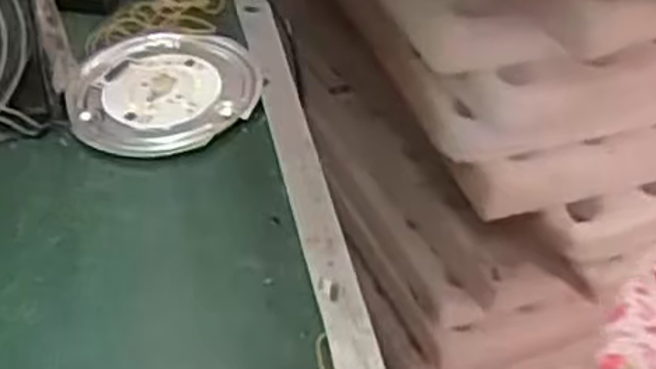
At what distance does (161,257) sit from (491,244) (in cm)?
43.5

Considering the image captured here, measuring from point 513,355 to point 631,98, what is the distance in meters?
0.304

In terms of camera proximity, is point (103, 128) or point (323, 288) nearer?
point (323, 288)

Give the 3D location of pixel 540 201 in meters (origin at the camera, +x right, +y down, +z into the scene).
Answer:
(0.160, 0.013, 0.746)

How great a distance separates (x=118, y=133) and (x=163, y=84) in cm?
4.2

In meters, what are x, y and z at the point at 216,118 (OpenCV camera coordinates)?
(-0.059, -0.035, 0.499)

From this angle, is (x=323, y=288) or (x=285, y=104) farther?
(x=285, y=104)

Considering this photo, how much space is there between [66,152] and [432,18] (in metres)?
0.302

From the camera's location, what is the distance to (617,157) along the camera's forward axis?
751mm

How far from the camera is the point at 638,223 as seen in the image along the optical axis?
75.8cm

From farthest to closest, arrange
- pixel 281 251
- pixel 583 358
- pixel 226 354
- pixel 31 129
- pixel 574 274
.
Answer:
pixel 583 358 → pixel 574 274 → pixel 31 129 → pixel 281 251 → pixel 226 354

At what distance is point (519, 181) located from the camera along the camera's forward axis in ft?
2.410

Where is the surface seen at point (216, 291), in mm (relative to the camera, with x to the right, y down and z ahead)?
(-49, 47, 420)

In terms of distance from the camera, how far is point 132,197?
46.4 cm

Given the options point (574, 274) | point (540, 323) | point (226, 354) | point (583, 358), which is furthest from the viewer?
point (583, 358)

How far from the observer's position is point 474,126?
70.8cm

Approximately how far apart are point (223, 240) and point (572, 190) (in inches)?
15.15

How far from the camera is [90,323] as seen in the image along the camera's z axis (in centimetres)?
40.4

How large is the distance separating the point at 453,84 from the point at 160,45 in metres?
0.231

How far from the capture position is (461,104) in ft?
2.301

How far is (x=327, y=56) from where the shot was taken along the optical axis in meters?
0.970

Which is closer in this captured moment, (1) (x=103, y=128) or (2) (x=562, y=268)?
(1) (x=103, y=128)

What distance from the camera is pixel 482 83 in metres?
0.682
